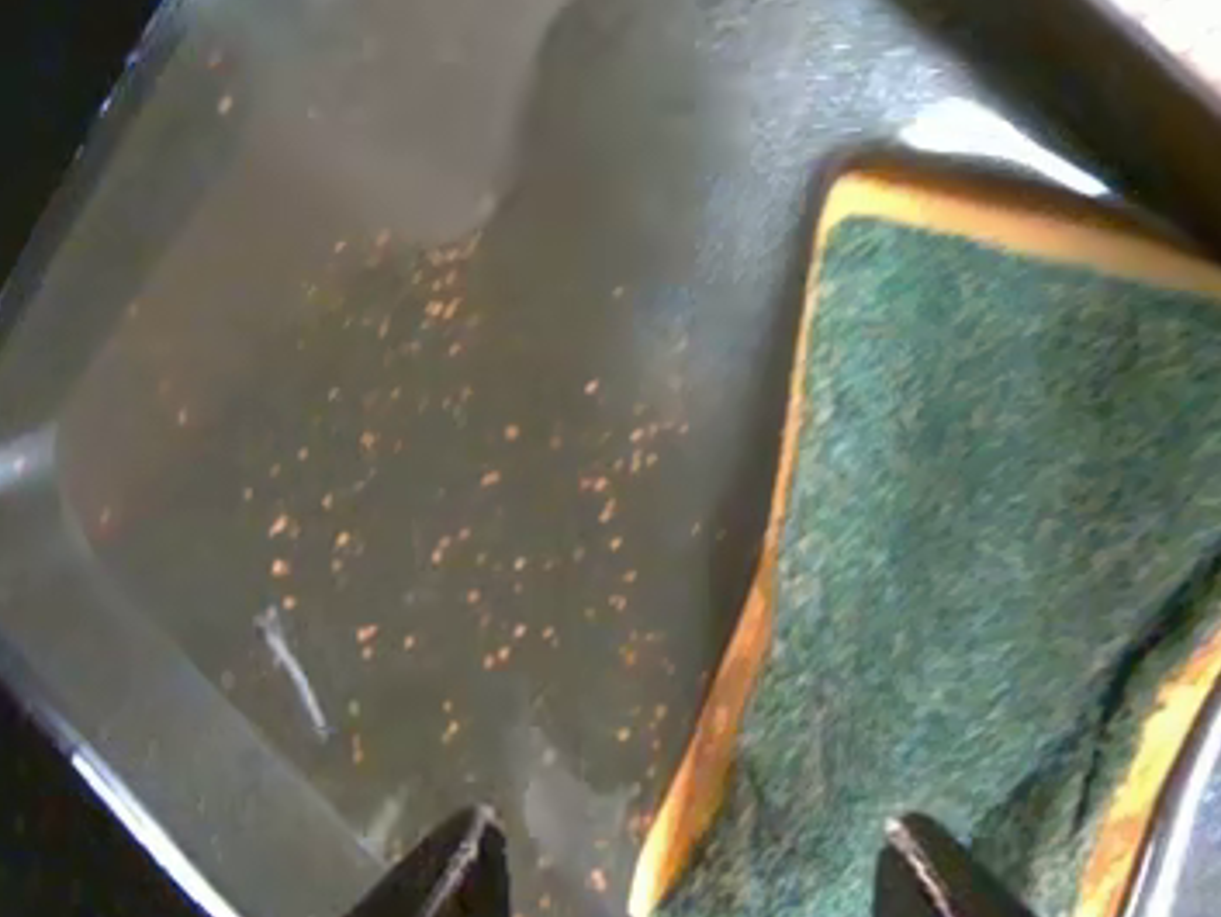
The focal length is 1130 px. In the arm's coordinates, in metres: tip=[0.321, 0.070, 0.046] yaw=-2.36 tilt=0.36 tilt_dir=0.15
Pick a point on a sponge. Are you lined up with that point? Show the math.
Sponge: pixel (1136, 531)
Where the gripper would land: (806, 646)
Error right in the image ~ 0.034 m
Error up in the image ~ 0.028 m
Image right, in the arm's axes = (cos(yaw), sin(yaw)) = (cos(-2.36), sin(-2.36)) = (-0.710, -0.704)
Image up, in the arm's axes = (-sin(yaw), cos(yaw)) = (0.704, -0.710)
Move = error right * image right + error up * image up = 0.034 * (-0.710, -0.704) + 0.028 * (0.704, -0.710) = (-0.004, -0.044) m
Target = tip + move = (0.321, 0.070) + (-0.004, -0.044) = (0.317, 0.026) m
Distance to move = sqrt((-0.004)**2 + (-0.044)**2) = 0.044 m
Lined up (within 0.02 m)? 0.044 >= 0.02, so no
